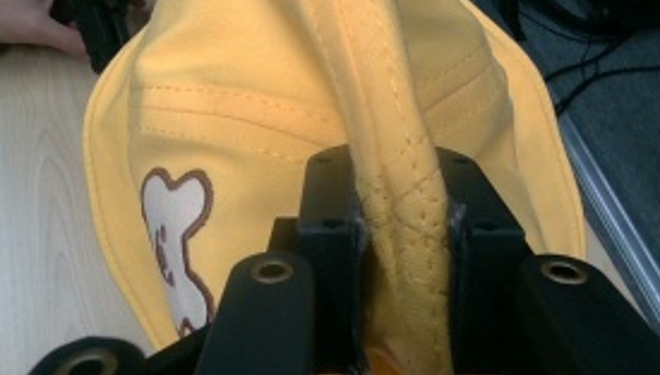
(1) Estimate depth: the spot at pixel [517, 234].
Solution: 77 mm
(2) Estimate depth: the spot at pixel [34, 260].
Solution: 407 mm
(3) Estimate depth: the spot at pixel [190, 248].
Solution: 131 mm
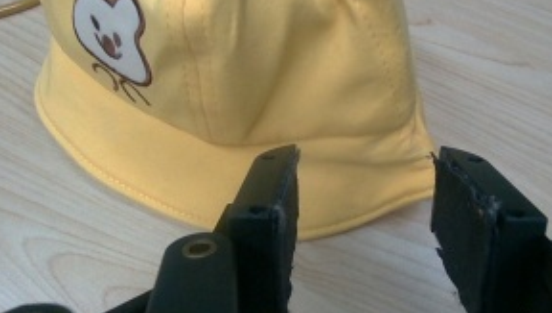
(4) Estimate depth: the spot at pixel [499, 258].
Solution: 70 mm
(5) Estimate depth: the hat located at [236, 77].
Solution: 148 mm
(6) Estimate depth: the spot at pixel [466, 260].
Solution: 80 mm
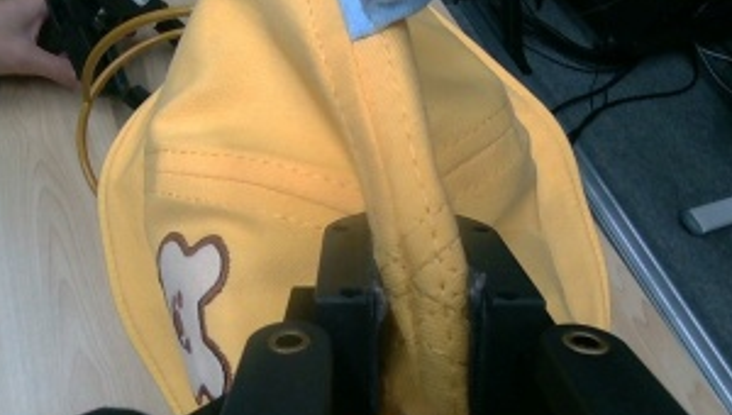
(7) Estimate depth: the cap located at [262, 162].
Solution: 126 mm
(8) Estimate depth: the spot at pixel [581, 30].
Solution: 1688 mm
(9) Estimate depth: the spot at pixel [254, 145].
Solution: 127 mm
